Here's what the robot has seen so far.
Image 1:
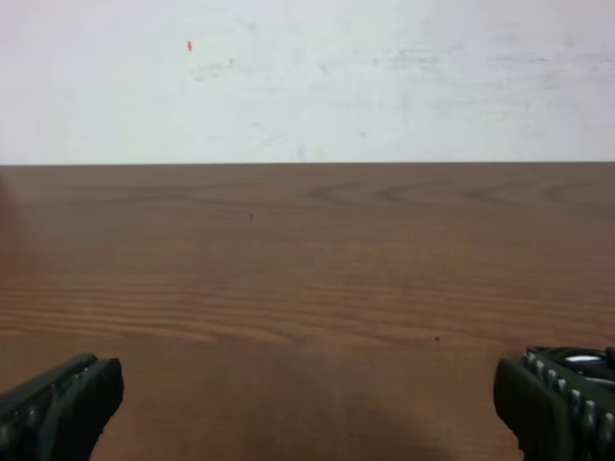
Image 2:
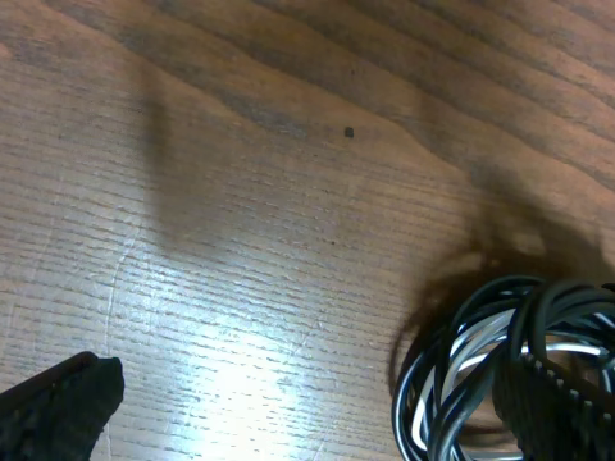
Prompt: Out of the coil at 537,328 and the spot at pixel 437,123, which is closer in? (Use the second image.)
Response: The coil at 537,328.

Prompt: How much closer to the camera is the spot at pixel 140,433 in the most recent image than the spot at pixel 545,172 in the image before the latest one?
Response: 39.2 centimeters.

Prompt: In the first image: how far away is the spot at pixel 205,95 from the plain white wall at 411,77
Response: 28.3 centimeters.

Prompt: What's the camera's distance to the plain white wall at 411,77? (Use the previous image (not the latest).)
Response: 54.6 centimeters.

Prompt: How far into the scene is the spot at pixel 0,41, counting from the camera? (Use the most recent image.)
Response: 12.9 centimeters.

